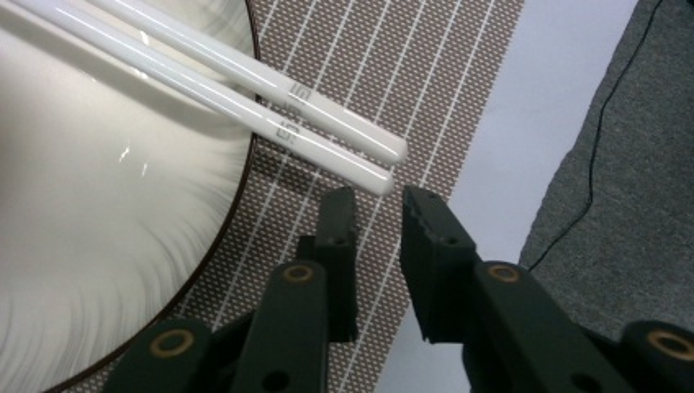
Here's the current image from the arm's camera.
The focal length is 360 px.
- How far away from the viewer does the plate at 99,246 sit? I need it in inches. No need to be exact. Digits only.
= 5
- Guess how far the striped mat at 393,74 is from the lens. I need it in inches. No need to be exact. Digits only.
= 5
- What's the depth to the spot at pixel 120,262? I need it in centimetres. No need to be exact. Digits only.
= 11
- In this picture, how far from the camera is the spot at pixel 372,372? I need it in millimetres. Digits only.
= 134
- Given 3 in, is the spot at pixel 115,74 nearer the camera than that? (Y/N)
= N
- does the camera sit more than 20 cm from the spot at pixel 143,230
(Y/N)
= N
